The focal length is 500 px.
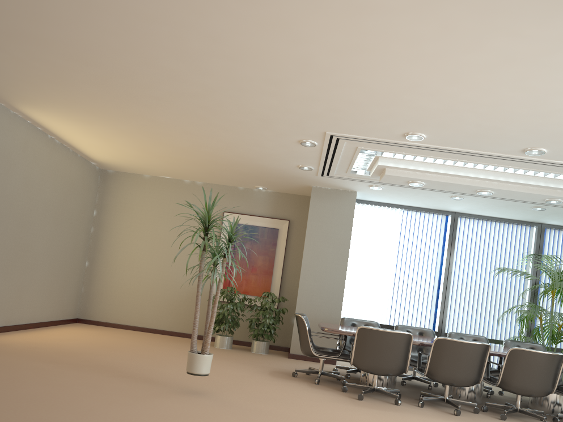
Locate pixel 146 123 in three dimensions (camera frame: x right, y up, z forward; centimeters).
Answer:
(-174, 112, 663)

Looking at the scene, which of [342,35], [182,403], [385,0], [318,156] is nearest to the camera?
[385,0]

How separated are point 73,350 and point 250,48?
4.50m

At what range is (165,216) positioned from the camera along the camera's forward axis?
32.2 ft

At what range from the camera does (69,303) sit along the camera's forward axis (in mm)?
9125

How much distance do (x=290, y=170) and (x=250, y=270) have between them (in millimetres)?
2443

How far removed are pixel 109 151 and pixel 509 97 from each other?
6.26 metres

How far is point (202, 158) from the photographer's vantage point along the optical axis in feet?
26.5

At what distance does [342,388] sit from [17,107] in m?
5.54

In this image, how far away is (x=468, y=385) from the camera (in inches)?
218

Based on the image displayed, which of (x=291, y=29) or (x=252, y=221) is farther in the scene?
(x=252, y=221)

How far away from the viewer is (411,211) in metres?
9.55

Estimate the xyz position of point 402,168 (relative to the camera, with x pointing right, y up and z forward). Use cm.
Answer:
(160, 55, 668)

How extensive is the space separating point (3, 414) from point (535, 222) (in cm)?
903

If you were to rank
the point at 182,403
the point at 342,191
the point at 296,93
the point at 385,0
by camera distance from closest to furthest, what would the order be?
1. the point at 385,0
2. the point at 182,403
3. the point at 296,93
4. the point at 342,191

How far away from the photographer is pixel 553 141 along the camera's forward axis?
531 centimetres

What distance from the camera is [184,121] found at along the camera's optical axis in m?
6.35

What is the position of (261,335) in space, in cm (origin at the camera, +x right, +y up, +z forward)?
(-35, -216, 849)

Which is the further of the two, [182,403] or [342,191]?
[342,191]

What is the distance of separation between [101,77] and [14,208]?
118 inches

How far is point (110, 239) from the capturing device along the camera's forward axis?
32.0ft

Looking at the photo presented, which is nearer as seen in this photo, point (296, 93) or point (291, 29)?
point (291, 29)

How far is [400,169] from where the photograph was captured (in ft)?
22.1
